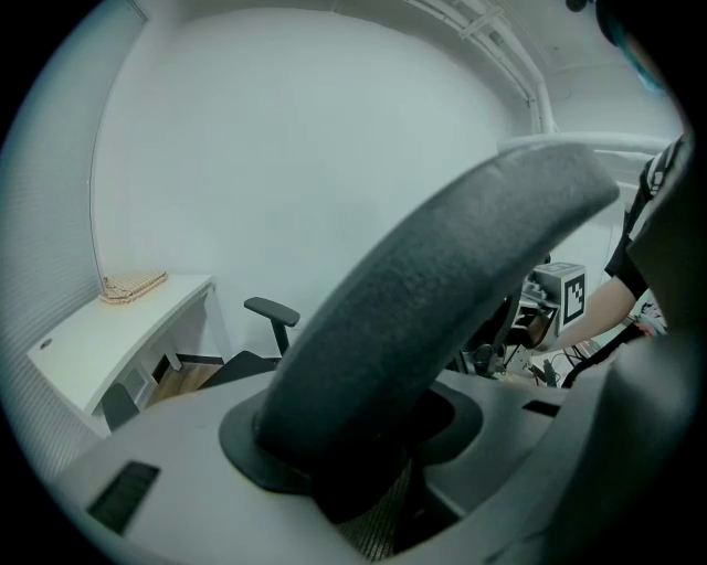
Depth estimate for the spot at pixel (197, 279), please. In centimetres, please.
Close to 66.2 centimetres.
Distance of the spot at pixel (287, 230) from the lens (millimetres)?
About 840 millimetres.
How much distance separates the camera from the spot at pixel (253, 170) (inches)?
26.8 inches.
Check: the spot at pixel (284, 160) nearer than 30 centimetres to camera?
no
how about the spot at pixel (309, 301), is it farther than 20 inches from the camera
yes
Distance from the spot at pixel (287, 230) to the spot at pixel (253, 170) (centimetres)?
Straight line: 36.1 centimetres.
